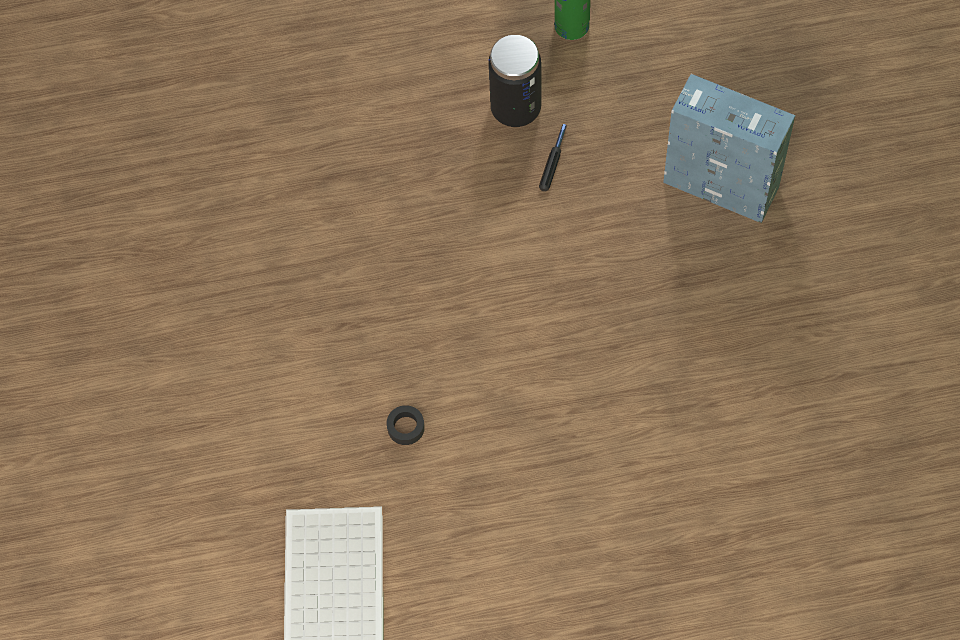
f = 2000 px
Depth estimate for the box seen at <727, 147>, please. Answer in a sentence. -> The box seen at <727, 147> lies at roughly 273 cm from the camera.
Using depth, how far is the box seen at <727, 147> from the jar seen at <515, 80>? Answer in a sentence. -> Going straight from the box seen at <727, 147> to the jar seen at <515, 80> covers 32 cm.
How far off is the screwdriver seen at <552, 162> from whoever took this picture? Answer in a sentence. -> The distance between the lens and the screwdriver seen at <552, 162> is 290 cm.
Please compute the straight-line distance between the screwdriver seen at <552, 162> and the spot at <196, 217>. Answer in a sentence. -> The distance separating the screwdriver seen at <552, 162> and the spot at <196, 217> is roughly 52 cm.
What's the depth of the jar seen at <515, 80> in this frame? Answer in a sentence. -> From where the picture was taken, the jar seen at <515, 80> is about 283 cm away.
